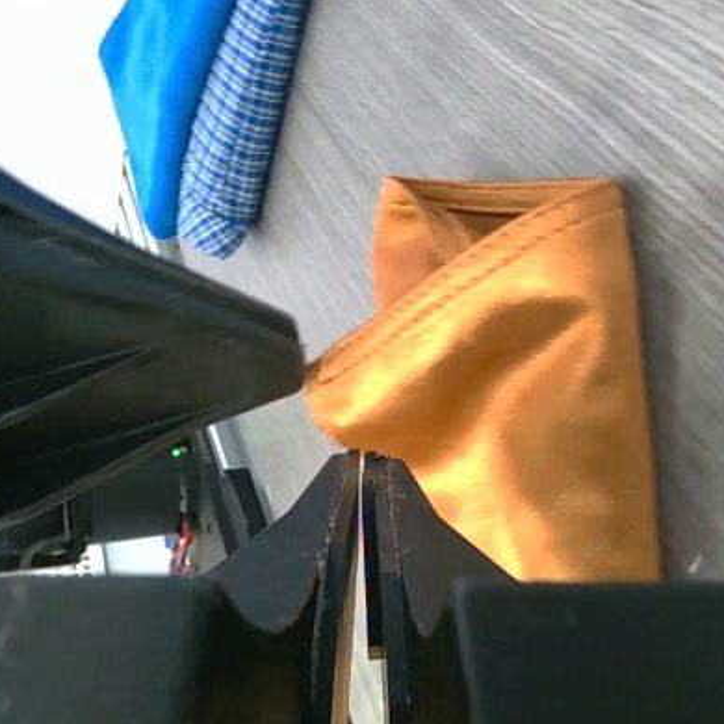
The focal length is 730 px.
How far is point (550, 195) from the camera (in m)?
0.155
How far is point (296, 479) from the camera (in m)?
0.311
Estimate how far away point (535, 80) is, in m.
0.169
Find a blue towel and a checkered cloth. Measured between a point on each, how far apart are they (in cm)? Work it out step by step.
Blue towel: at (160, 45), depth ≈ 32.2 cm
Checkered cloth: at (238, 116), depth ≈ 29.3 cm
Gap in the image plane ≈ 5.8 cm
Depth gap = 32.2 - 29.3 = 2.9 cm
Straight-line distance = √(gap in the image plane² + depth gap²) = √(5.8² + 2.9²) = 6.5 cm
